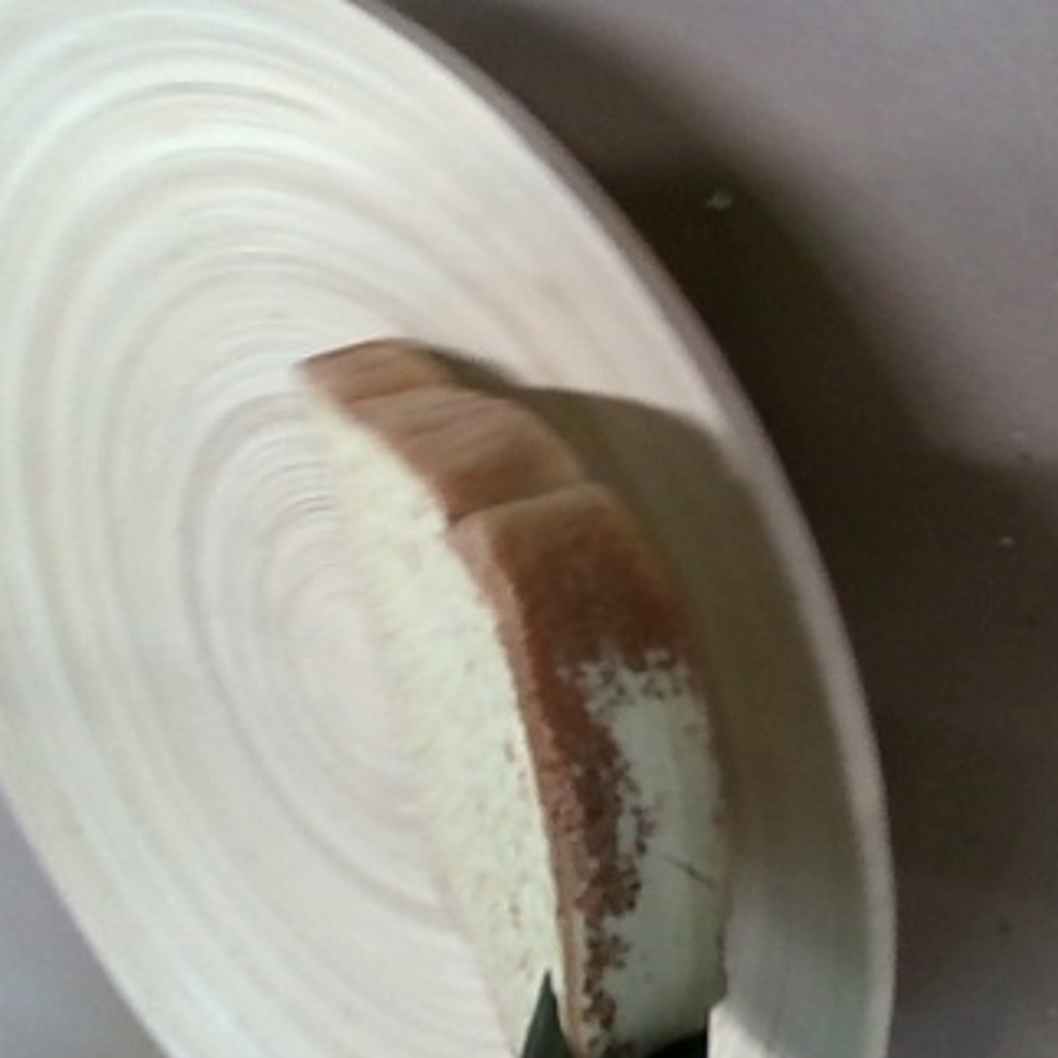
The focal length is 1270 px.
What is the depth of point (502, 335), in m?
0.208
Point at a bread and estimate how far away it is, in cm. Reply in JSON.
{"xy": [551, 709], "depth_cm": 12.2}
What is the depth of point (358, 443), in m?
0.162
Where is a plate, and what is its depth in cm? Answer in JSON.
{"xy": [188, 168], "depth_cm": 24.0}
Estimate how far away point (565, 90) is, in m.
0.217
